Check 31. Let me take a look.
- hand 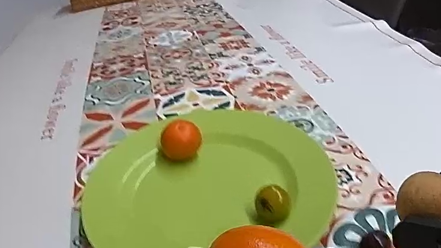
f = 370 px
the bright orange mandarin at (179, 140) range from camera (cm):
34
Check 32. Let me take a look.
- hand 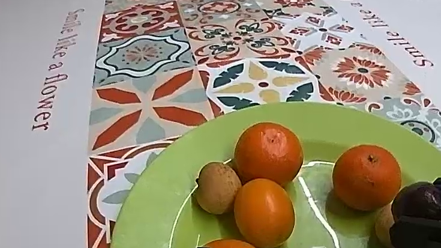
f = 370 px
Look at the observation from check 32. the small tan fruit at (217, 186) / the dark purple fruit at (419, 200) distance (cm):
10
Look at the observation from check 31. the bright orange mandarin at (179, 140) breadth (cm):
4
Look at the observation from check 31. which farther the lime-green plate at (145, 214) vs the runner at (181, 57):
runner
